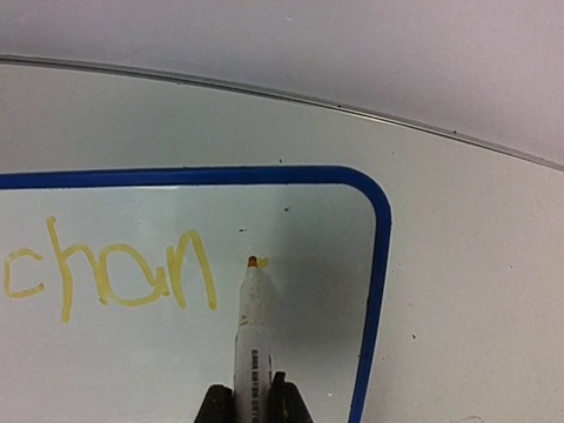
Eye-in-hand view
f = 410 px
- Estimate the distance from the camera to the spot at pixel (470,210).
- Depth: 376 mm.
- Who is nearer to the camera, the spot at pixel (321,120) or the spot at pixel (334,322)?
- The spot at pixel (334,322), I think.
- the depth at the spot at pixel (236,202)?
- Looks like 135 mm.
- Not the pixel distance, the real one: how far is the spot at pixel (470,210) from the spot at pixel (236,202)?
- 316 mm
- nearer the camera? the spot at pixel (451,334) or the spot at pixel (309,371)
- The closer one is the spot at pixel (309,371).
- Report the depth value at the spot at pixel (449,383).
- Close to 273 mm.
